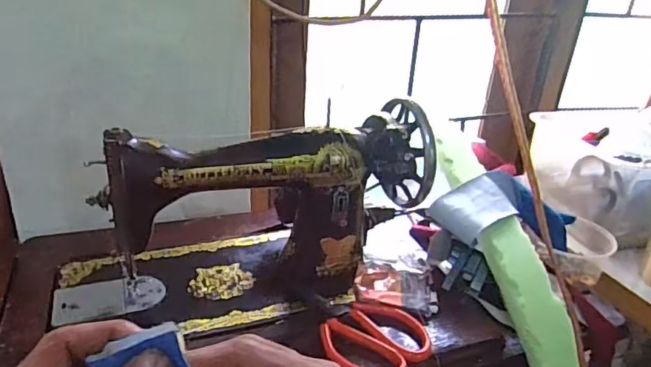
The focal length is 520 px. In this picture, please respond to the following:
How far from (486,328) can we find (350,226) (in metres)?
0.199

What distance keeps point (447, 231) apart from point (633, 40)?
0.706m

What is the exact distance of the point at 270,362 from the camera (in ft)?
0.887

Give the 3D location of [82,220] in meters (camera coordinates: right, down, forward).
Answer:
(-0.337, 0.051, 0.722)

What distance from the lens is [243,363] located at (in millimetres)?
270

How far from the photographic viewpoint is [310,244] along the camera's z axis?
638 millimetres

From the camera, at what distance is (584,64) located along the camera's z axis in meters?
1.164

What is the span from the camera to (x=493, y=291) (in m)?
0.624

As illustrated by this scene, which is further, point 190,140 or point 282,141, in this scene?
point 190,140

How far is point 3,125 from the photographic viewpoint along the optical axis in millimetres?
664

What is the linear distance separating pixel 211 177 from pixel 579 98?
968mm

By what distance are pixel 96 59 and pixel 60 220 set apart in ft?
0.732

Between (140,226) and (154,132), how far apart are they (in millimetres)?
228

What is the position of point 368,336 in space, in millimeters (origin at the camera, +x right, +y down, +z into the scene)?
(45, 158, 540)

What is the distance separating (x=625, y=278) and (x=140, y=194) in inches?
25.44

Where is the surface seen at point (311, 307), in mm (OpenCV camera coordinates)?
(-15, 139, 582)

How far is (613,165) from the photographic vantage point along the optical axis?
70.3 cm

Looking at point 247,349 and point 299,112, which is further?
point 299,112

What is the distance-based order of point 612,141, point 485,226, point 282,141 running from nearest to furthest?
point 282,141 < point 485,226 < point 612,141

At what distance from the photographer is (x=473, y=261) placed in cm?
64.8

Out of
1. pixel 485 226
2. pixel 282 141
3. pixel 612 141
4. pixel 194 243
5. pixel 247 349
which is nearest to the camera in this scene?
pixel 247 349

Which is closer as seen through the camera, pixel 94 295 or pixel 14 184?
pixel 94 295

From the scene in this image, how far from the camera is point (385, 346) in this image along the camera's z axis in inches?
20.76
